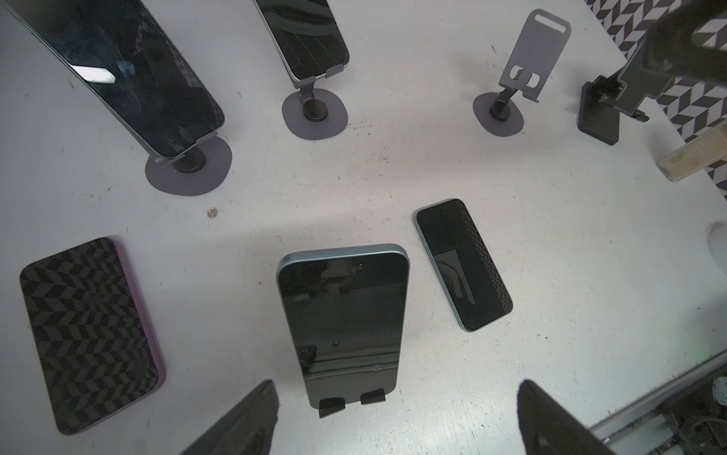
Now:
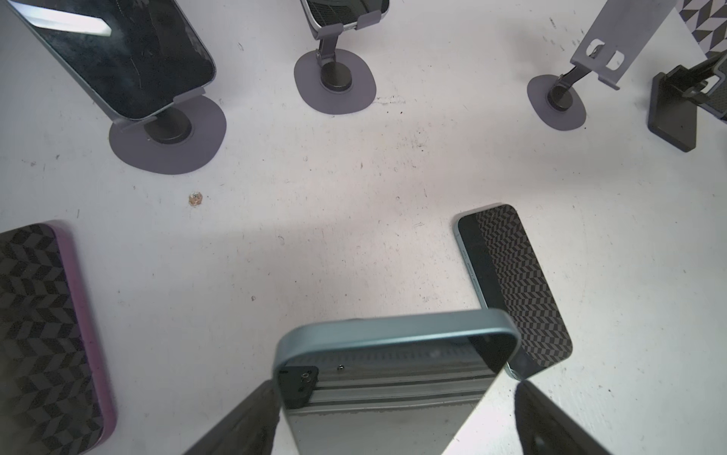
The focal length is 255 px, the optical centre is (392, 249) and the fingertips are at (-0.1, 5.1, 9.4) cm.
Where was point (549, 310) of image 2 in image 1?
[493, 278]
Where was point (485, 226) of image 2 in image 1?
[439, 217]
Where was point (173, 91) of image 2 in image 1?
[195, 135]
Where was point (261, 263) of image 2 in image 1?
[265, 256]
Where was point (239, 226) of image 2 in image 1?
[246, 230]
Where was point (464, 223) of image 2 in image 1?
[421, 215]
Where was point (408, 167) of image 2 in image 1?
[376, 176]
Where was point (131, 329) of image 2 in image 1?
[172, 310]
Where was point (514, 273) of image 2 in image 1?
[463, 251]
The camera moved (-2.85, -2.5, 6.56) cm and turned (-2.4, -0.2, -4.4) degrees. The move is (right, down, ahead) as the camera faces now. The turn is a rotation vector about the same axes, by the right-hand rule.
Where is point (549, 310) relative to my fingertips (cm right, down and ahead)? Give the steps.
Same point in image 1: (493, 278)
Lens distortion: small
Corrected for the turn = (493, 278) rotated by (2.4, 0.2, 4.4) degrees = (491, 275)
Shift in x = 491 - 549 = -58 px
Pixels from centre = 491 - 392 = 99 px
Depth = (focal length * move right - pixels from centre * move ahead) / shift = (255 * (-2.85) - 99 * 6.56) / (-58) = (-726.75 - 649.44) / (-58) = -1376.19 / (-58) = 23.7 cm
Right of the camera ≈ 14.4 cm
Down from the camera ≈ 5.2 cm
Offset = (right, down, depth) - fingertips = (14.4, 5.2, 23.7) - (-0.1, 5.1, 9.4) = (14.5, 0.1, 14.3) cm
Between the fingers? no
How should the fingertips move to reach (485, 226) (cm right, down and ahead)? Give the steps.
Same point in image 1: (439, 217)
Lens distortion: small
Corrected for the turn = (439, 217) rotated by (2.4, 0.2, 4.4) degrees = (443, 210)
Shift in x = 443 - 485 = -42 px
Pixels from centre = 443 - 392 = 51 px
Depth = (focal length * move right - pixels from centre * move ahead) / shift = (255 * (-2.85) - 51 * 6.56) / (-42) = (-726.75 - 334.56) / (-42) = -1061.31 / (-42) = 25.3 cm
Right of the camera ≈ 9.2 cm
Down from the camera ≈ -2.1 cm
Offset = (right, down, depth) - fingertips = (9.2, -2.1, 25.3) - (-0.1, 5.1, 9.4) = (9.3, -7.2, 15.9) cm
Between the fingers? no
